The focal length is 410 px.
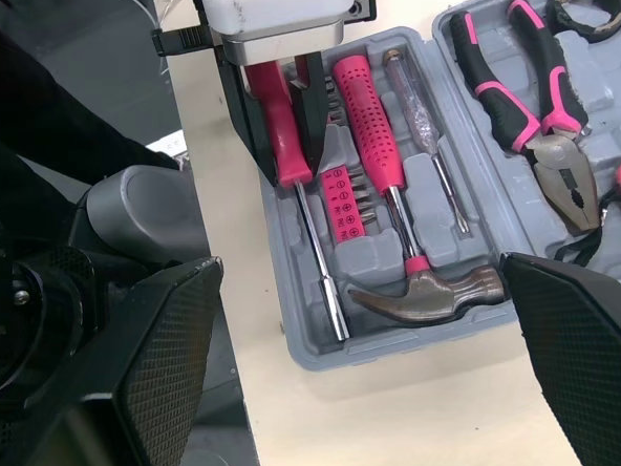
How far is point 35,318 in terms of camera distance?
0.892 feet

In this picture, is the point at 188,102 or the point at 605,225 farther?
the point at 188,102

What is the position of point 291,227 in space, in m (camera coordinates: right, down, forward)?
(-0.011, -0.003, 0.242)

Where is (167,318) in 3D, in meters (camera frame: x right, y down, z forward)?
(-0.024, 0.014, 0.070)

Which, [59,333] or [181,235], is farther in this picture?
[181,235]

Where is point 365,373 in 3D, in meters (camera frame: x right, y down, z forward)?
(0.028, 0.072, 0.211)

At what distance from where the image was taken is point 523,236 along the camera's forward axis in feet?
0.658

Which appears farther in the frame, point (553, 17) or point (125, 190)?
point (125, 190)

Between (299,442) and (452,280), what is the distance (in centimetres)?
11.2

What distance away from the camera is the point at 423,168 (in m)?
0.230

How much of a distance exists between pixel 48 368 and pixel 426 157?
27.6 centimetres

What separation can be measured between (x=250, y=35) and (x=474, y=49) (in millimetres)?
170

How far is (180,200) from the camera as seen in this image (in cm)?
41.8

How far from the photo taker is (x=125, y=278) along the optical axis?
13.46 inches

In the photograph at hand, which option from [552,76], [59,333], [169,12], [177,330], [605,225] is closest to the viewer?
[177,330]

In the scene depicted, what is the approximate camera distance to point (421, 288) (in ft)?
0.669

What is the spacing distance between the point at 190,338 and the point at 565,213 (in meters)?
0.195

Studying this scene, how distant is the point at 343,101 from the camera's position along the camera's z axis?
0.880 feet

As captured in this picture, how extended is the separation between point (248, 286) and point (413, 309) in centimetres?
9.9

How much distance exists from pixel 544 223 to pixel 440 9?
18.2cm

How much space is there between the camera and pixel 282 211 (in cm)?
24.6

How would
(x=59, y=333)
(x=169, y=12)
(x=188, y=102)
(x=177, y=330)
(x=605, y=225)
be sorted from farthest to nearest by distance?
(x=169, y=12)
(x=188, y=102)
(x=59, y=333)
(x=605, y=225)
(x=177, y=330)

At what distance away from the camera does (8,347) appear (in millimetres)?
261
